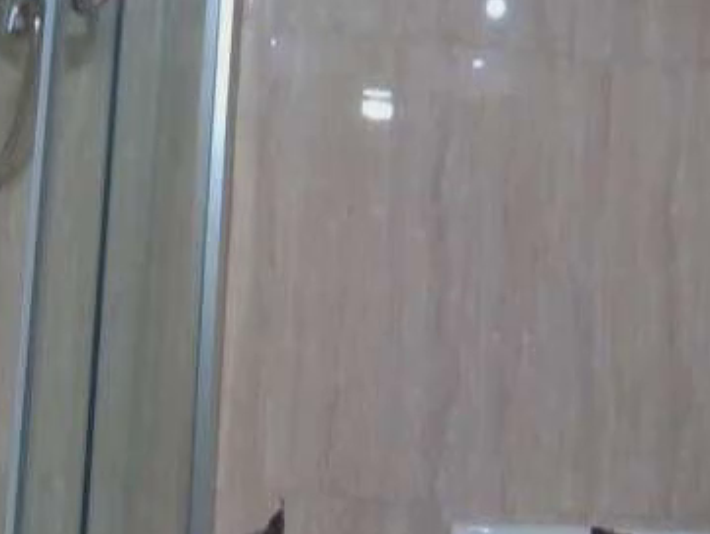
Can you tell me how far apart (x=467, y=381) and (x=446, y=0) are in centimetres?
51.8

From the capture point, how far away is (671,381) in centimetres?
108.8

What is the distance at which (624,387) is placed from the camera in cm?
108.9

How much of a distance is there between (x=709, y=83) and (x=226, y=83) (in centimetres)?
87.1

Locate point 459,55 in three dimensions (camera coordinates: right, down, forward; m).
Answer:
(0.192, -0.283, 1.171)

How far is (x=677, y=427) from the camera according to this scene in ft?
3.535

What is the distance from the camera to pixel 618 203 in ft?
3.710

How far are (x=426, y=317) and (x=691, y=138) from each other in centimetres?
55.2

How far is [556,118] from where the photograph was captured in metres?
1.152

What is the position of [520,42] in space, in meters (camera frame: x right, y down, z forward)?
(0.304, -0.305, 1.171)

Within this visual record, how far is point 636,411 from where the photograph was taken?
1084 millimetres

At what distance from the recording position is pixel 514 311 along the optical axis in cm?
111.3

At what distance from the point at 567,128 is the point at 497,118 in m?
0.130

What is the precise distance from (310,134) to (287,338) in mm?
274

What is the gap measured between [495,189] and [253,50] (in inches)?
18.36

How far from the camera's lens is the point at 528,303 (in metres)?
1.113

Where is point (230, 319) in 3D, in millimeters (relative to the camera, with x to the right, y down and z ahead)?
(-212, 70, 1131)

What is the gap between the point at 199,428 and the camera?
3.404 ft
